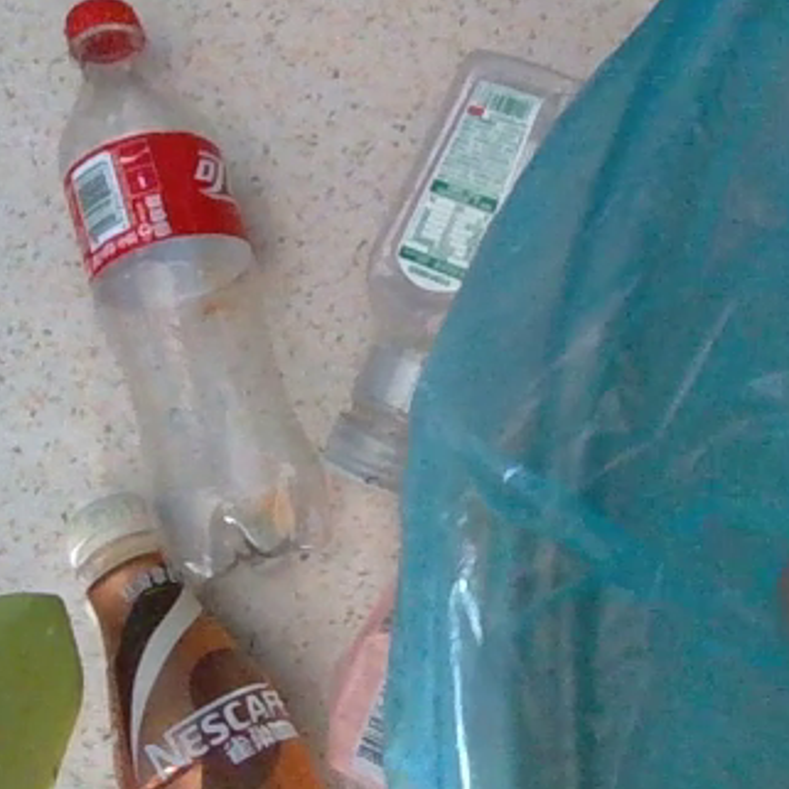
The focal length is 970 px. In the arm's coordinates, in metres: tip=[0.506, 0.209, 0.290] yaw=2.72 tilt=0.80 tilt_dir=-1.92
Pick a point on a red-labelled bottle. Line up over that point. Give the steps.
Red-labelled bottle: at (170, 276)
Where the gripper would land: (504, 640)
Gap right in the image ≈ -0.136 m
Gap up in the image ≈ 0.120 m
Image right, in the arm's axes = (cos(yaw), sin(yaw)) = (cos(2.72), sin(2.72)) = (-0.912, 0.409)
Image up, in the arm's axes = (-sin(yaw), cos(yaw)) = (-0.409, -0.912)
Move = gap right × image right + gap up × image up = -0.136 × (-0.912, 0.409) + 0.120 × (-0.409, -0.912) = (0.075, -0.165) m
New position = tip + move = (0.506, 0.209) + (0.075, -0.165) = (0.581, 0.044) m
Length of the move = √(0.075² + (-0.165)²) = 0.181 m
Lined up already (within 0.02 m)? 0.181 ≥ 0.02, so no
